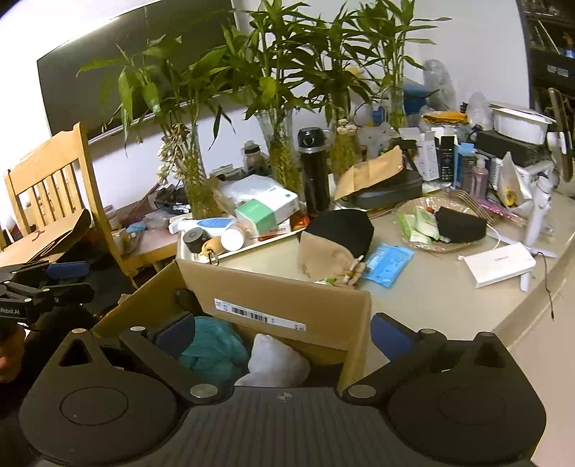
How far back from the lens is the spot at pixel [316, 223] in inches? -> 19.6 inches.
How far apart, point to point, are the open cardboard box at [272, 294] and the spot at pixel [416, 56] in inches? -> 67.5 inches.
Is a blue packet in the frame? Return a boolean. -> True
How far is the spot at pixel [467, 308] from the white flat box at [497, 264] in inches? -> 4.8 inches.
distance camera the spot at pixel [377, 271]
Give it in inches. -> 19.4 inches.
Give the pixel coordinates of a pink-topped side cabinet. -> No pink-topped side cabinet in this image.
